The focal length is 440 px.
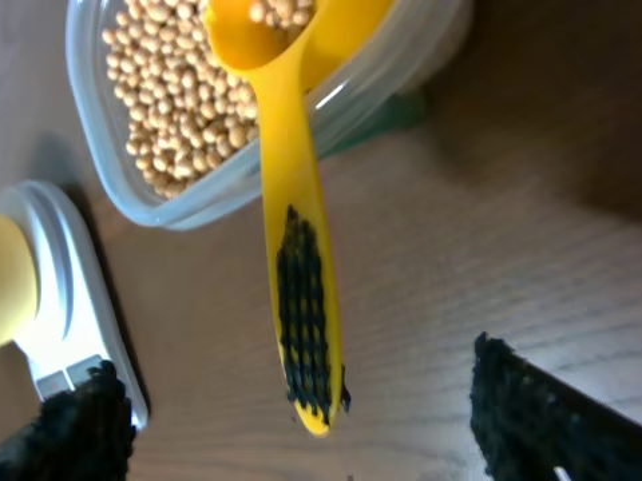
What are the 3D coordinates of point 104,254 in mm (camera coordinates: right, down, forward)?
(-166, 11, 320)

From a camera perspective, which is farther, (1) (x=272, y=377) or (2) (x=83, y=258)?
(2) (x=83, y=258)

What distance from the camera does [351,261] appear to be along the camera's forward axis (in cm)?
19.7

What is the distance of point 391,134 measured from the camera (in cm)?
17.9

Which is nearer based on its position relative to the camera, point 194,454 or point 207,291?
point 207,291

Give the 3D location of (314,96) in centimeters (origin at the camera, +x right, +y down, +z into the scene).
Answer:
(-0.2, -3.6, 11.0)

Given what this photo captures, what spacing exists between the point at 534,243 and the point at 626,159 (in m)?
0.04

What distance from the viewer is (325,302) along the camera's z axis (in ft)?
0.33

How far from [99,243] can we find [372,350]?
0.24m

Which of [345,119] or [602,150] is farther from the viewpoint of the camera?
[602,150]

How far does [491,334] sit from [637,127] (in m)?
0.08

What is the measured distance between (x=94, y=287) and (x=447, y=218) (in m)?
0.26

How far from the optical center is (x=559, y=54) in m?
0.14

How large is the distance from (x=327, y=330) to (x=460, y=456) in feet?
0.38

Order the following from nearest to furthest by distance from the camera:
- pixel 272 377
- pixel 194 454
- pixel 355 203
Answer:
1. pixel 355 203
2. pixel 272 377
3. pixel 194 454

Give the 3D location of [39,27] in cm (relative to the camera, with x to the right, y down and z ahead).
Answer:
(-23.7, -18.0, 34.2)

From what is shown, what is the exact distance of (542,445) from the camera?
0.259 ft

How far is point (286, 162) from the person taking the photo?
10.6 cm

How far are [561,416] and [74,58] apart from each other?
0.21m

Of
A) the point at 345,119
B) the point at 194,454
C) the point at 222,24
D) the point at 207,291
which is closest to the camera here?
the point at 345,119

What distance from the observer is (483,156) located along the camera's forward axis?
160 millimetres

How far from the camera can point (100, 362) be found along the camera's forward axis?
0.30 m

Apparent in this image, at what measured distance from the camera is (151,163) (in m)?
0.18
